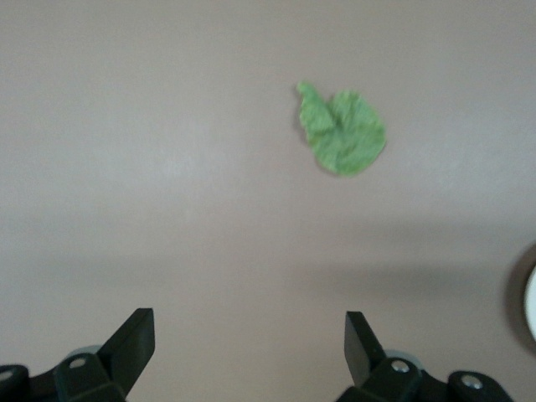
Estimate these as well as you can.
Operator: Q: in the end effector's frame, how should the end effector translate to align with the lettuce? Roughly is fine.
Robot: Right 11 cm, up 14 cm
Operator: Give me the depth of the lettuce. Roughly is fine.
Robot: 46 cm
